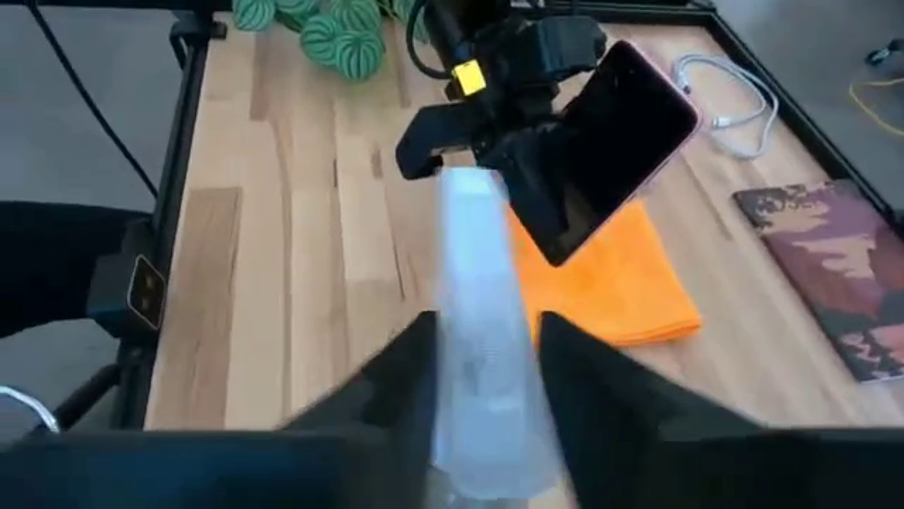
side shift to align with the orange fabric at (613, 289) (inches): right: 5.5
side shift to align with the phone (inches): right: 3.9
end effector to the orange fabric axial (inches): 11.3
the phone up/down from approach axis (gripper frame) (inches): up: 1.3
